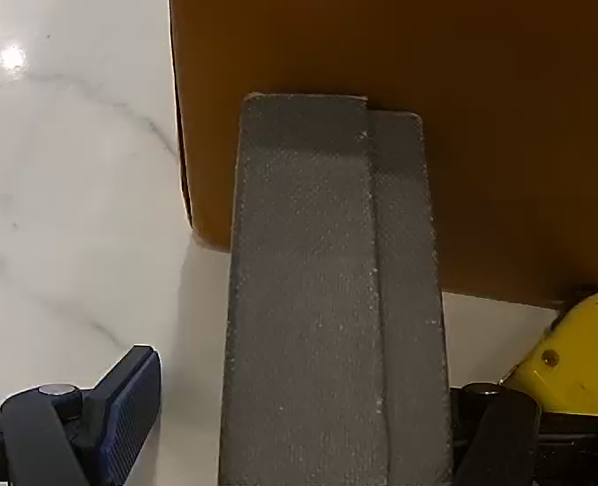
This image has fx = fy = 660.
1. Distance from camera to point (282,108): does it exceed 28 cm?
nope
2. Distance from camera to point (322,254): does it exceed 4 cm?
yep
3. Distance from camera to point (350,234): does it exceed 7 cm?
yep
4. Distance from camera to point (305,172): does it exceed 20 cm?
nope
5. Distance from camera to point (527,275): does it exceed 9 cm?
yep
